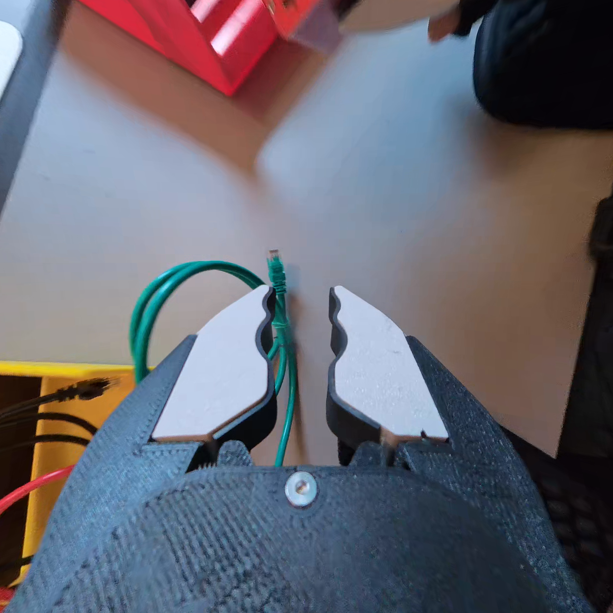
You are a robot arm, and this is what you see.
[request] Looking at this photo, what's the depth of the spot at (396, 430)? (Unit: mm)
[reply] 64 mm
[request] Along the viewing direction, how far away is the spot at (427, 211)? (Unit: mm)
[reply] 240 mm
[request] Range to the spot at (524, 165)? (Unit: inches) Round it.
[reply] 9 in
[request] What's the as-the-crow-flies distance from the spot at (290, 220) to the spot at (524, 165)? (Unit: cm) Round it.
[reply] 21 cm
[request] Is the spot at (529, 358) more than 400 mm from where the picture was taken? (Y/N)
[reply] N
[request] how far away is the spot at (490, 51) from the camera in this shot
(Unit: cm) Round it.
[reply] 23 cm
